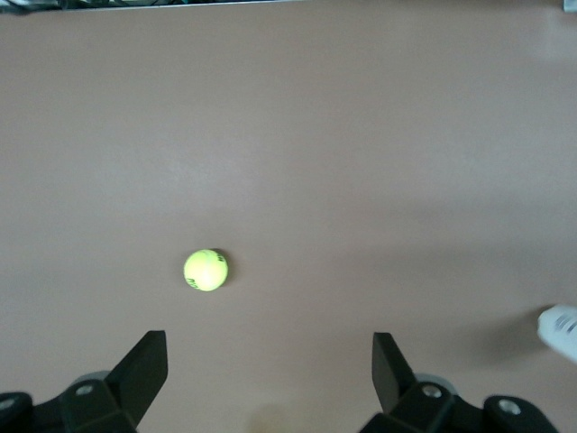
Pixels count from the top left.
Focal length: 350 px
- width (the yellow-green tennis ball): 7 centimetres
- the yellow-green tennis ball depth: 56 centimetres
